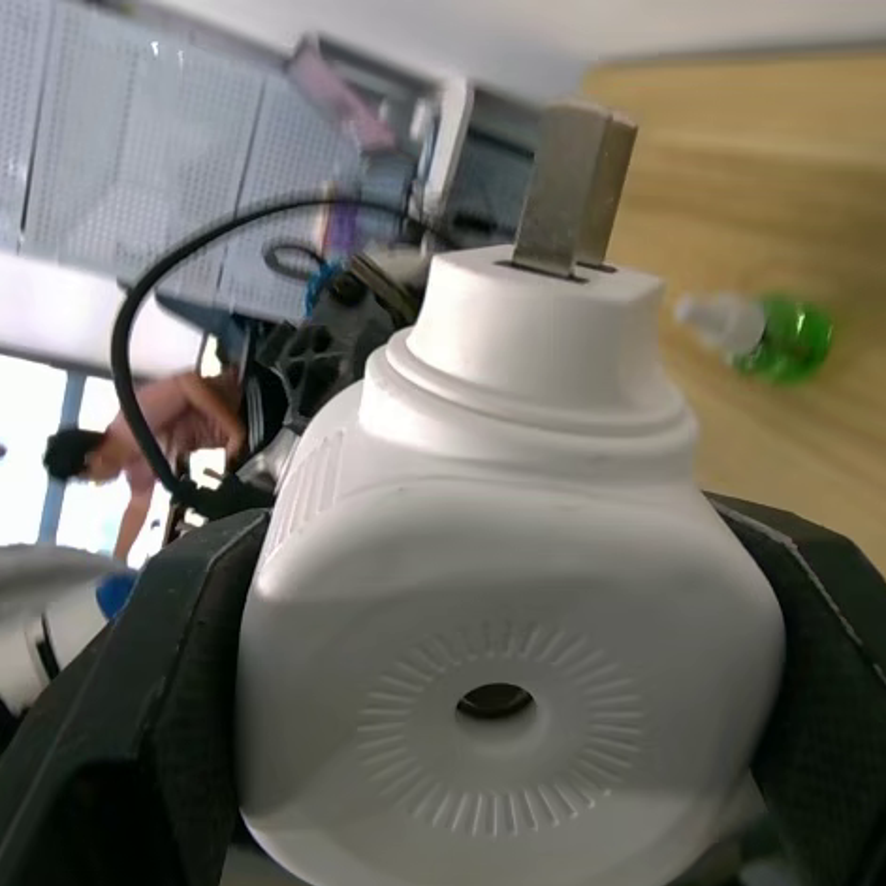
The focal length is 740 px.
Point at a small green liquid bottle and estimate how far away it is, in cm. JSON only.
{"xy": [775, 337], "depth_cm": 40.4}
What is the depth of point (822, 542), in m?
0.08
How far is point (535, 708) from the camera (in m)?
0.08
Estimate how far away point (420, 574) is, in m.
0.07
